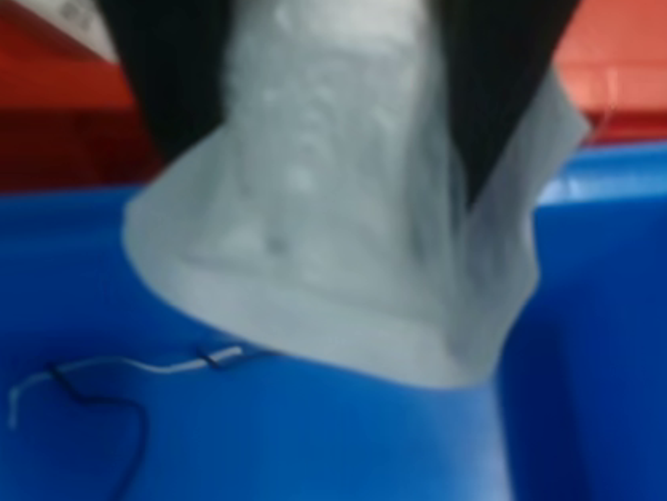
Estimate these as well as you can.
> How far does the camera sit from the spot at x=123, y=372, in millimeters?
That's 326 mm.
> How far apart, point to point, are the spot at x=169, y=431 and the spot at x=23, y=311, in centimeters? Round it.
Just about 7 cm.
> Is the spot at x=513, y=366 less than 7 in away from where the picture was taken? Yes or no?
No.
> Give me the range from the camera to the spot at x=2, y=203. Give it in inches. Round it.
About 9 in from the camera.
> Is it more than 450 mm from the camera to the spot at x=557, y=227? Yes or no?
No.
